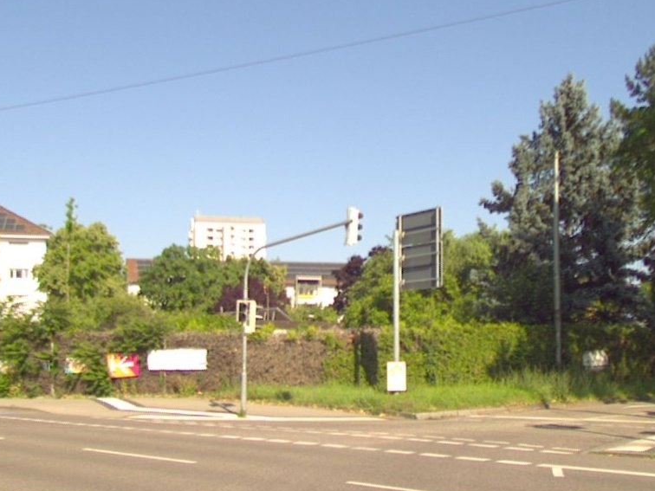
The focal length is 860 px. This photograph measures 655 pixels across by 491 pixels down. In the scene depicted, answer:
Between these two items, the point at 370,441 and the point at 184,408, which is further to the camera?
the point at 184,408

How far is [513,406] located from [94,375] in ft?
49.5

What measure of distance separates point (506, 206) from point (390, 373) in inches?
601

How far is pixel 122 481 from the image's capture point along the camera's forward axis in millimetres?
10361

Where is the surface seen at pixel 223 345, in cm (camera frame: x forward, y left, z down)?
(3077, 372, 353)

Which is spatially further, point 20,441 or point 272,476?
point 20,441

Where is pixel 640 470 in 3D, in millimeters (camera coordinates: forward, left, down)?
(11546, -4218, 2953)

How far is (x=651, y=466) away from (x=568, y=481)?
2205 mm

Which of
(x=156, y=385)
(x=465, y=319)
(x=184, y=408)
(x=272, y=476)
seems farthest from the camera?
(x=465, y=319)

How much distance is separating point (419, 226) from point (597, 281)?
17206 mm

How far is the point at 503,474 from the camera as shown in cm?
1119

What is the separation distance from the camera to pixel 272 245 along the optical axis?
76.6ft

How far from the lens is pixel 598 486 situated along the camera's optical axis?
9.93 meters

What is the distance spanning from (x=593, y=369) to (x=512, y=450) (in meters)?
23.3

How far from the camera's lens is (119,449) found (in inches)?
574

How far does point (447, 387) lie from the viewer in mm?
29816

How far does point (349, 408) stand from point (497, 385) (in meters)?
7.03

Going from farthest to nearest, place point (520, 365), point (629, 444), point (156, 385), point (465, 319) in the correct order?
1. point (465, 319)
2. point (520, 365)
3. point (156, 385)
4. point (629, 444)

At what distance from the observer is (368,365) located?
30674mm

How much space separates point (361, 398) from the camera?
2629 centimetres

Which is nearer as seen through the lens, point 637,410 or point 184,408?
point 637,410

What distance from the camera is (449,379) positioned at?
31054mm

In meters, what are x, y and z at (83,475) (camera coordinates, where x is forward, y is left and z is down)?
(10.85, 3.16, 2.90)
